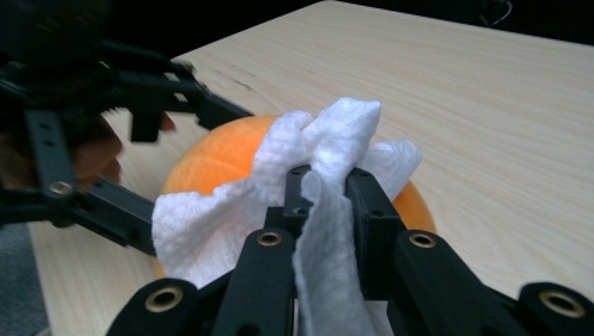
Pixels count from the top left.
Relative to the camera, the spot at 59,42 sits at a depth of 6.0 inches.
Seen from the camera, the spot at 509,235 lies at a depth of 8.0 inches.
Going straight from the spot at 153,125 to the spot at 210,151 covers 3.5 inches.
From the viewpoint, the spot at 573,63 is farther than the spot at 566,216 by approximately 5.7 inches.
